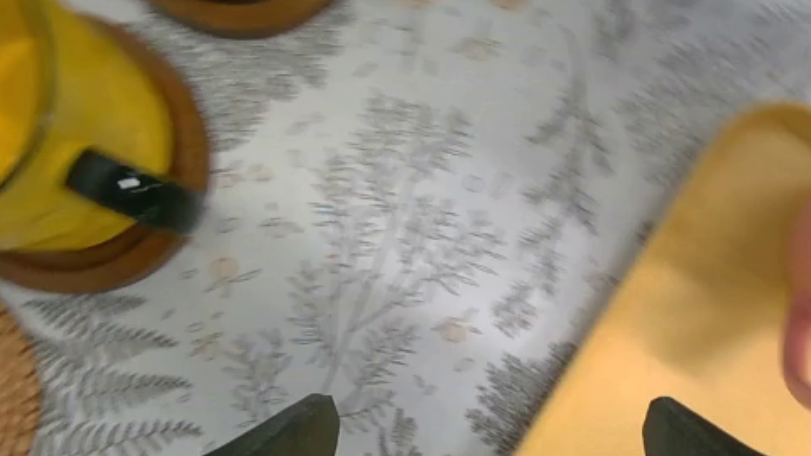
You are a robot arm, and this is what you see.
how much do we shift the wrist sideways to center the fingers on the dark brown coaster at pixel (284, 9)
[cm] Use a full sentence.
The left/right gap between the gripper fingers and the dark brown coaster at pixel (284, 9) measures 8.2 centimeters left.
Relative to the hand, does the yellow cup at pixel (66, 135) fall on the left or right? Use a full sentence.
Compared with the jaws, the yellow cup at pixel (66, 135) is off to the left.
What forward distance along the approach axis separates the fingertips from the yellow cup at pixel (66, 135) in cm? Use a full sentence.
Along the gripper's pointing direction, the yellow cup at pixel (66, 135) lies ahead of the fingertips by 7.1 centimeters.
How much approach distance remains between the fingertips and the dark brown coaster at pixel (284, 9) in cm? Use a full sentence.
Looking down the gripper's axis, the fingertips are behind the dark brown coaster at pixel (284, 9) by 17.7 centimeters.
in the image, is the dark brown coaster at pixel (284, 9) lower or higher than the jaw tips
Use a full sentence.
The dark brown coaster at pixel (284, 9) is higher in the image.
